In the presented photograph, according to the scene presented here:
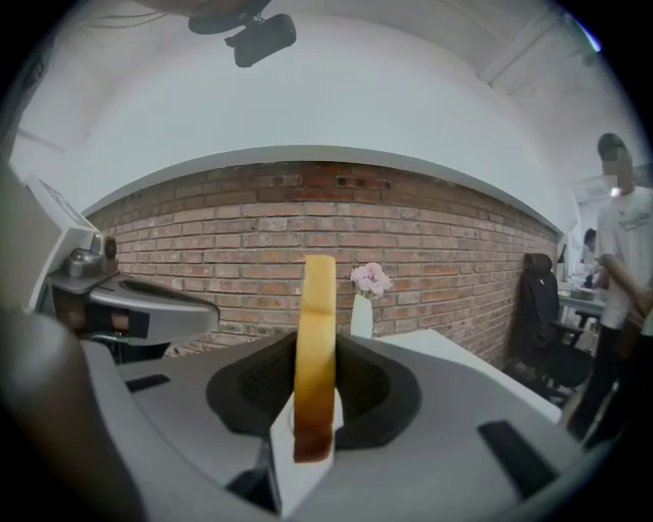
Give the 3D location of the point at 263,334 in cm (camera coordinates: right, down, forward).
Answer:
(-23.3, 29.1, 54.5)

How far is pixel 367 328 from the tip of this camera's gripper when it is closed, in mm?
438

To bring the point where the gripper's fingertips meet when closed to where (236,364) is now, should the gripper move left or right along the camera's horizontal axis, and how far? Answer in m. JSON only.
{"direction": "left", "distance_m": 0.034}

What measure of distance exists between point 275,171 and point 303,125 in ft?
0.65

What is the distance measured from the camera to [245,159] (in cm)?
44.2

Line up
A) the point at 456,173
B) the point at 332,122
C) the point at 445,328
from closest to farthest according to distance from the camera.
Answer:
the point at 332,122
the point at 456,173
the point at 445,328

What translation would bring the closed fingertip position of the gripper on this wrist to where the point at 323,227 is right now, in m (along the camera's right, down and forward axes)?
(0.008, -0.170, 0.439)

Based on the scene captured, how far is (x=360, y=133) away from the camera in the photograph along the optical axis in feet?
1.33

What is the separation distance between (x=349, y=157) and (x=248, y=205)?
15.80 inches

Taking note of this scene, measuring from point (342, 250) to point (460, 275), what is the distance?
0.59 meters

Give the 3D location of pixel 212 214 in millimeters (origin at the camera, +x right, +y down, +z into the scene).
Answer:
(-434, -180, 515)

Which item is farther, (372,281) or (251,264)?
(251,264)

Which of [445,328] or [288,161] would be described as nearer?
[288,161]

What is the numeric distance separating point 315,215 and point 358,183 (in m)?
0.21

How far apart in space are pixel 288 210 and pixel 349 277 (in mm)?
332

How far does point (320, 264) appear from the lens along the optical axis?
4.26 inches

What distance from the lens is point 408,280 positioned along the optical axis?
57.1 centimetres

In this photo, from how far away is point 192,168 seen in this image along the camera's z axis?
0.42m

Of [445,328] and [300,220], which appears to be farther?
[445,328]

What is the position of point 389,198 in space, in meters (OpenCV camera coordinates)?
(0.258, -0.245, 0.555)

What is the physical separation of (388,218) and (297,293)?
0.45 m

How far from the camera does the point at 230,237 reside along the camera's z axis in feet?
1.72

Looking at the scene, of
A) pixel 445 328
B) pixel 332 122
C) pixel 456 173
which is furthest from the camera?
pixel 445 328

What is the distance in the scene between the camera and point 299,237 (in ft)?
1.78

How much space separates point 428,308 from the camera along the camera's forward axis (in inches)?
22.88

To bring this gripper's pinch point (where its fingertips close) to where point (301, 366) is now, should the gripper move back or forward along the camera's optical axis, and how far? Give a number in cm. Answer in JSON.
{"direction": "back", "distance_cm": 2.6}

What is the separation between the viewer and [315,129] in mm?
396
